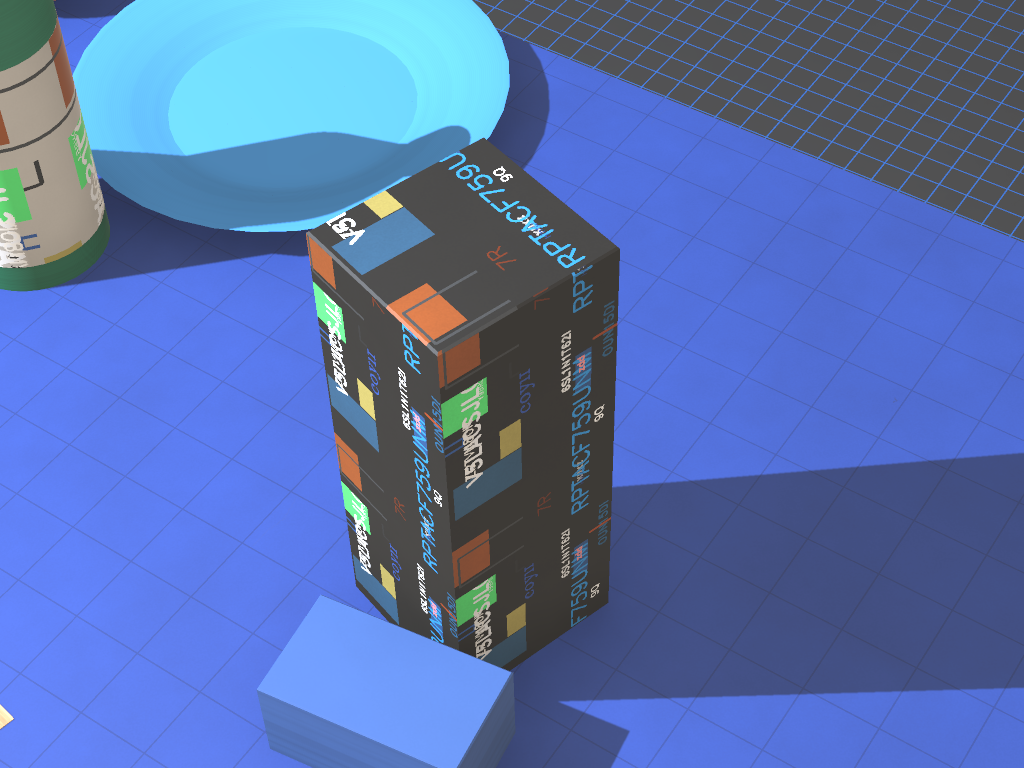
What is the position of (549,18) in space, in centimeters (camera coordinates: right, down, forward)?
(4.0, -38.7, 194.7)

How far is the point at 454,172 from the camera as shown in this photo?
59.6cm

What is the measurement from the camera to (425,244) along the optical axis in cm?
57.4

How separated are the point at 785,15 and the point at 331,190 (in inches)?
46.43

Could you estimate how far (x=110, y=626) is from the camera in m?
0.712

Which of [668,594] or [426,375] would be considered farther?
[668,594]

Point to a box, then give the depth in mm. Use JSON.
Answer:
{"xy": [472, 402], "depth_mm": 569}

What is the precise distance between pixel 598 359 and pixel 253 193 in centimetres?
31.3

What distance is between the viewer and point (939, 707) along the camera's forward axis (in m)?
0.681

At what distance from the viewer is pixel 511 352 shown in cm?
56.7

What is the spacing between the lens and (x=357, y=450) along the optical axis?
641 mm

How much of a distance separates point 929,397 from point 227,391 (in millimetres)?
300

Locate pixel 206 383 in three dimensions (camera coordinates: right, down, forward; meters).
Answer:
(-0.132, 0.000, 0.796)

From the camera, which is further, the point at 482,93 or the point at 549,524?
the point at 482,93

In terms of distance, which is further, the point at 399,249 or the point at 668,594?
the point at 668,594

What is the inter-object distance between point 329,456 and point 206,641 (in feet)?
0.329

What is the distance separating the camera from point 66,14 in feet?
3.189

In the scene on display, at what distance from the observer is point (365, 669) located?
64.8 cm
